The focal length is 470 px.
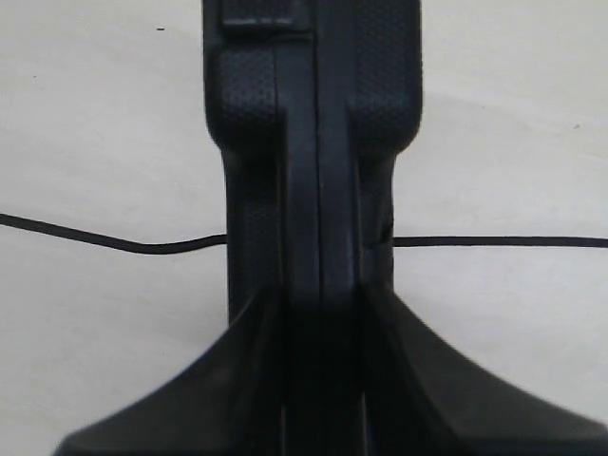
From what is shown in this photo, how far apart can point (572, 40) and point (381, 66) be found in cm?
30.0

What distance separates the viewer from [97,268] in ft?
1.10

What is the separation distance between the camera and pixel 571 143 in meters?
0.34

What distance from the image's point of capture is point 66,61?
349mm

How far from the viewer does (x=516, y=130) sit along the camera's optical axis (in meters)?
0.34

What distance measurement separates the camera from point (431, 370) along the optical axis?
7.4 cm

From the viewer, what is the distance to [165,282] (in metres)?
0.34

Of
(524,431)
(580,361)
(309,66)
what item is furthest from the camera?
(580,361)

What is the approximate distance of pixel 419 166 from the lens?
13.35 inches

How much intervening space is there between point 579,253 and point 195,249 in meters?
0.27

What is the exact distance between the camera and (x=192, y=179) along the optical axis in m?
0.34

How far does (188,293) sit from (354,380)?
28.0cm

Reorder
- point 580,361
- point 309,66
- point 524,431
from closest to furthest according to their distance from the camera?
1. point 524,431
2. point 309,66
3. point 580,361

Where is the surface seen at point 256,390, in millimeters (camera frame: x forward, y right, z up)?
(68, -7, -26)

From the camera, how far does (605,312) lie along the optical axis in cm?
32.8

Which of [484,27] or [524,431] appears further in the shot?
[484,27]

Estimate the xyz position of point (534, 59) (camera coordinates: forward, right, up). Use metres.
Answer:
(0.343, 0.168, 0.109)

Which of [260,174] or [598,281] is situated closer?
[260,174]

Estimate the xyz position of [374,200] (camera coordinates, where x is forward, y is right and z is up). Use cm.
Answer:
(13.7, 2.1, 0.3)

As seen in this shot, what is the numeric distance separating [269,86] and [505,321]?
282 mm

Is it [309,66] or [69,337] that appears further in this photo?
[69,337]

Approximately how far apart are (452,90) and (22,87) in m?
0.32

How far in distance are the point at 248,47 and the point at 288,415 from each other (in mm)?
88
